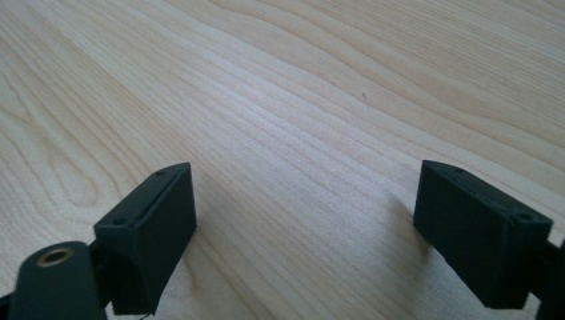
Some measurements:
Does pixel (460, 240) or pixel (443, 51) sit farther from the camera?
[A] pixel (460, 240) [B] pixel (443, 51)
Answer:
B
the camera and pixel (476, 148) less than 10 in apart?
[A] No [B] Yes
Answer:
B
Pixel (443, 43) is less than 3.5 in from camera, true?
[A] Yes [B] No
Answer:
B
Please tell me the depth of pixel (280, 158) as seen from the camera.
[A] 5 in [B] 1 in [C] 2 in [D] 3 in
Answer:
A
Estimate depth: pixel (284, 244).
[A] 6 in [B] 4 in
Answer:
B
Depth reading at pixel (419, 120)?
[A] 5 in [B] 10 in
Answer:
A
